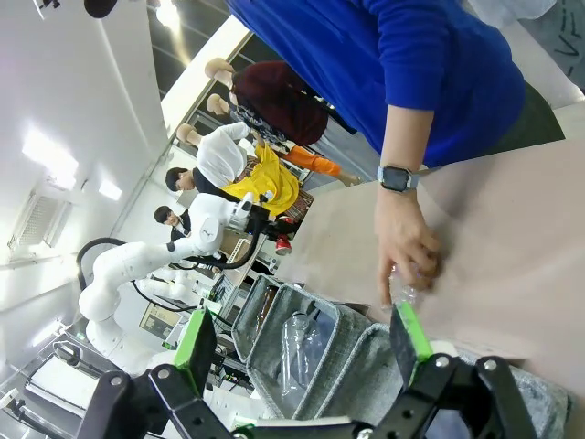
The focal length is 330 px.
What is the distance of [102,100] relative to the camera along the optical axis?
2608 mm

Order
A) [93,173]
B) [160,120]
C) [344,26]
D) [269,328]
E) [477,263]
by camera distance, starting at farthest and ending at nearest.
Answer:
[160,120] > [93,173] > [269,328] > [344,26] > [477,263]

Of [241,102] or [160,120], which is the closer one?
[241,102]

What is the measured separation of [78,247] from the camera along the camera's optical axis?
371.1 cm

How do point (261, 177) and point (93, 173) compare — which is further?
point (93, 173)

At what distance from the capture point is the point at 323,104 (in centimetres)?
209.3

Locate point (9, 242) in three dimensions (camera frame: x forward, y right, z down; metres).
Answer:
(2.067, -2.414, 0.133)

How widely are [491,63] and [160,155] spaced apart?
5.604 meters

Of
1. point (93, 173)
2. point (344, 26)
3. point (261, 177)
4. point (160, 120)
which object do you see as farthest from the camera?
point (160, 120)

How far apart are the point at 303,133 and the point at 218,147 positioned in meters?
0.656

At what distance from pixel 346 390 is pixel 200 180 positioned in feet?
7.895

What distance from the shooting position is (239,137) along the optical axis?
2.429 meters

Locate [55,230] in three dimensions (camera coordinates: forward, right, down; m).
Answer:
(2.789, -2.442, 0.039)

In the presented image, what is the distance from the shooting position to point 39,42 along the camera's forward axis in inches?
54.01

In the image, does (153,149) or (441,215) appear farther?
(153,149)

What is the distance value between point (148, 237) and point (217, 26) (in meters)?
3.961

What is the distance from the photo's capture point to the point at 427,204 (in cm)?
58.3

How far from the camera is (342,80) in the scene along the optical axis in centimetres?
55.7

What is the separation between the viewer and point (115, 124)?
10.425ft

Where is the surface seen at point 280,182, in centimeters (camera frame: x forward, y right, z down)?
(263.5, -10.0, -35.8)

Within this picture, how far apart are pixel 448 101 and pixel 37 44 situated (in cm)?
225.0

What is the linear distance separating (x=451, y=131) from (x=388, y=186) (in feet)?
0.650

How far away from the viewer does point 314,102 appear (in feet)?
6.797
